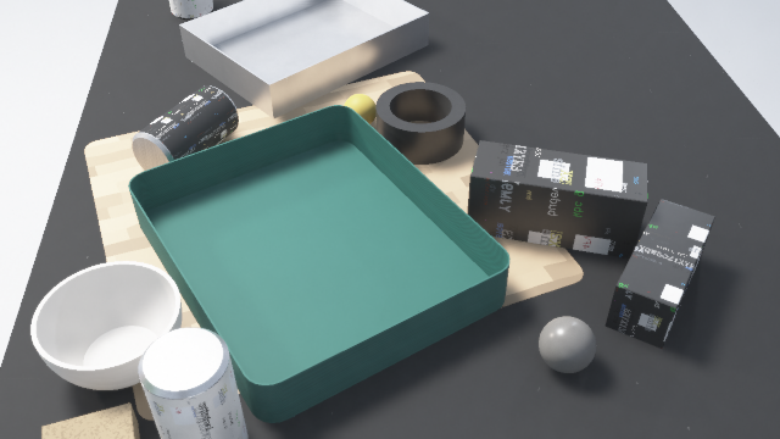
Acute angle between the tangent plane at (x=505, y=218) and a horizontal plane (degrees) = 90°
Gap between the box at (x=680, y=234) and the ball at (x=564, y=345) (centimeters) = 3.8 centimetres
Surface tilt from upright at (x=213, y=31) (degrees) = 0°
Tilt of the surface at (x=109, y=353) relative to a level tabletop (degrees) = 0°
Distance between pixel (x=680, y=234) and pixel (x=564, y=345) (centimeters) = 18.3 centimetres
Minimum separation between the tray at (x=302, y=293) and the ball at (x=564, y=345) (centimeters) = 5.9 centimetres
